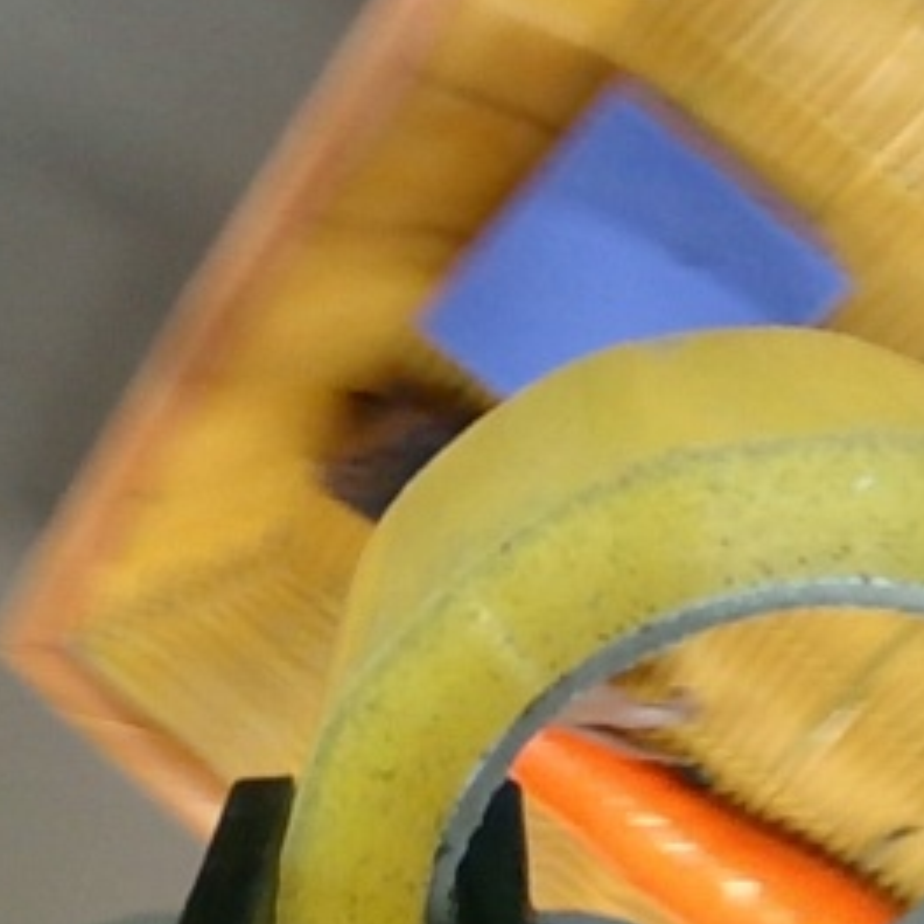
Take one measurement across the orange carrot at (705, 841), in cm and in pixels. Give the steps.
True size ~ 2.9 cm
Edges: (669, 907), (725, 806)
Apparent size = sqrt((725 - 669)**2 + (907 - 806)**2) = 115 px
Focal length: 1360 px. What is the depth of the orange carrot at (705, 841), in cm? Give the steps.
Distance = focal length * true size / apparent size = 1360 * 2.9 / 115 = 34.3 cm
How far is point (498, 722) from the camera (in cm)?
12.7
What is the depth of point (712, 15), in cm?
29.4
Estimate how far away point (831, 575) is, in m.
0.12
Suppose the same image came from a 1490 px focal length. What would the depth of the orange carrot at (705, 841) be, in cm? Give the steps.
Distance = focal length * true size / apparent size = 1490 * 2.9 / 115 = 37.6 cm
